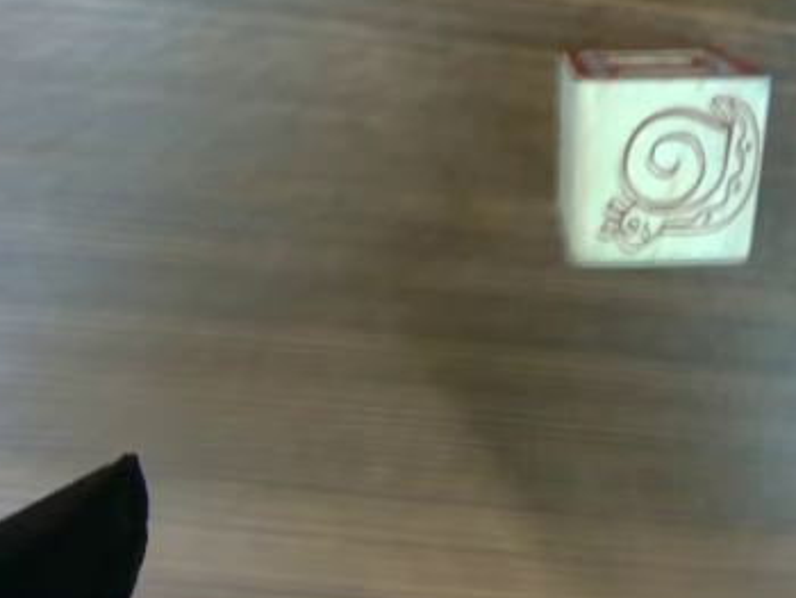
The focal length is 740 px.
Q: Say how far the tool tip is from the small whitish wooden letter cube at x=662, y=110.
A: I'd put it at 6.1 centimetres.
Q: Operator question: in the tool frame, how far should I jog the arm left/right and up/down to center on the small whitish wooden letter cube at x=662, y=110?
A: It's 2.4 centimetres to the right and 4.1 centimetres up in the gripper's frame.
